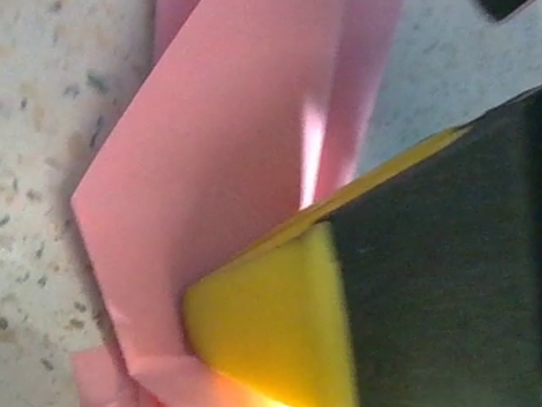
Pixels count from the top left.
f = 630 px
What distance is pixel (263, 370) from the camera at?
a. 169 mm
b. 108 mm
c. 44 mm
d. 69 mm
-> b
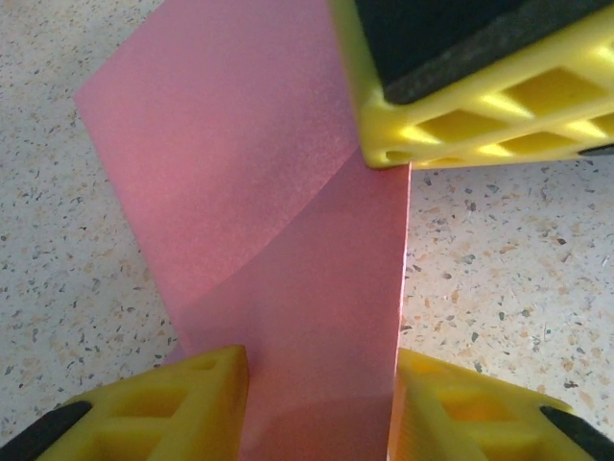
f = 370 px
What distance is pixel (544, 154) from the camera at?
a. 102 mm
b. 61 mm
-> b
